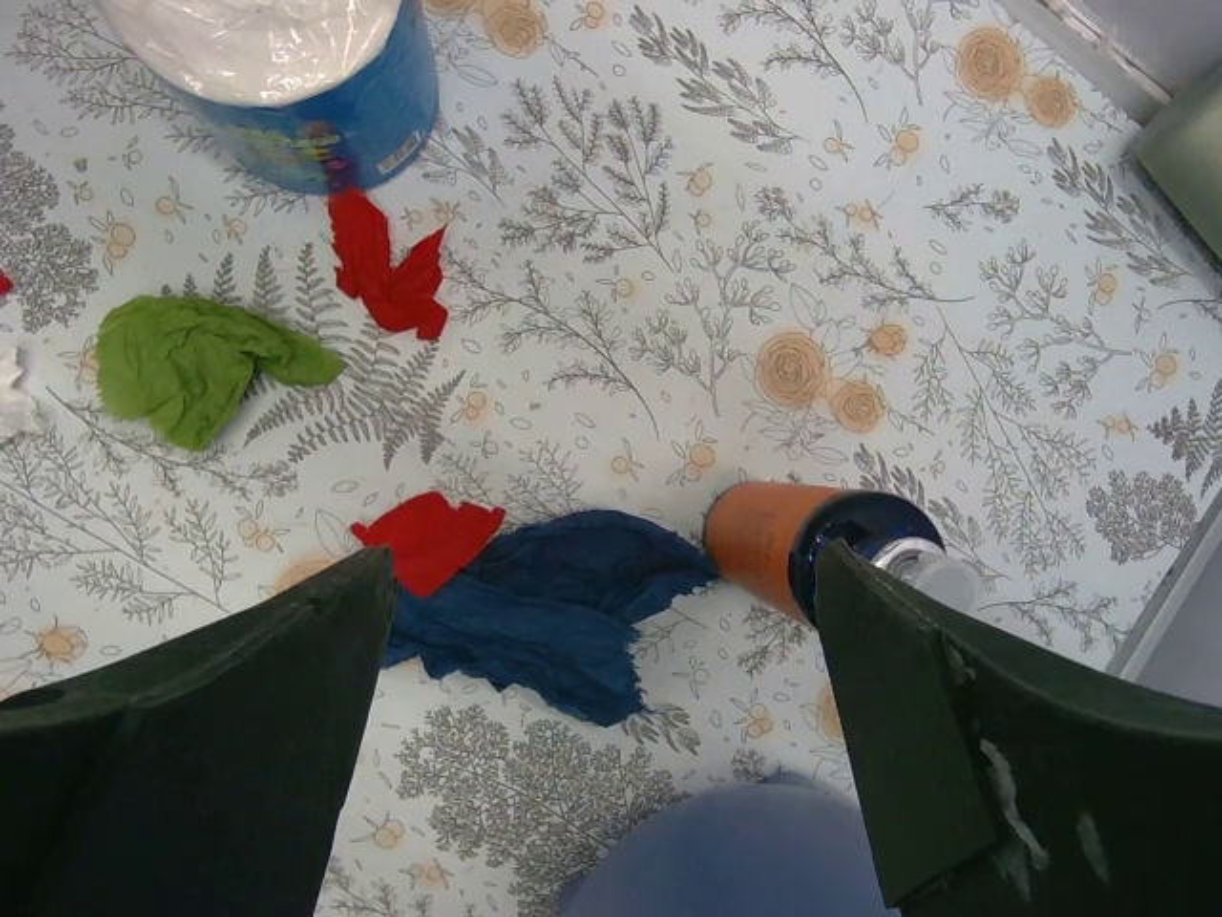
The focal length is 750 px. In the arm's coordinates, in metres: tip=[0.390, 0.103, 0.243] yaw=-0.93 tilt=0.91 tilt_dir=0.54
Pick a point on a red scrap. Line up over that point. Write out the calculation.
Red scrap: at (396, 295)
Spot straight below the gripper: (553, 518)
Offset right in the picture ≈ -0.076 m
Offset up in the picture ≈ 0.105 m
Picture right, in the arm's axes = (cos(yaw), sin(yaw)) = (cos(-0.93), sin(-0.93)) = (0.598, -0.802)
Picture up, in the arm's axes = (-sin(yaw), cos(yaw)) = (0.802, 0.598)
Move = offset right × picture right + offset up × picture up = -0.076 × (0.598, -0.802) + 0.105 × (0.802, 0.598) = (0.039, 0.124) m
New position = tip + move = (0.390, 0.103) + (0.039, 0.124) = (0.429, 0.227) m
Distance to move = √(0.039² + 0.124²) = 0.130 m
Lined up to begin with (within 0.02 m)? 0.130 ≥ 0.02, so no
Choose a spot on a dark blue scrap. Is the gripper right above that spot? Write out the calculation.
Dark blue scrap: at (541, 612)
Spot straight below the gripper: (553, 518)
Offset right in the picture ≈ -0.006 m
Offset up in the picture ≈ -0.043 m
Picture right, in the arm's axes = (cos(yaw), sin(yaw)) = (cos(-0.93), sin(-0.93)) = (0.598, -0.802)
Picture up, in the arm's axes = (-sin(yaw), cos(yaw)) = (0.802, 0.598)
Move = offset right × picture right + offset up × picture up = -0.006 × (0.598, -0.802) + (-0.043) × (0.802, 0.598) = (-0.038, -0.021) m
New position = tip + move = (0.390, 0.103) + (-0.038, -0.021) = (0.352, 0.082) m
Distance to move = √((-0.038)² + (-0.021)²) = 0.043 m
Lined up (within 0.02 m)? 0.043 ≥ 0.02, so no
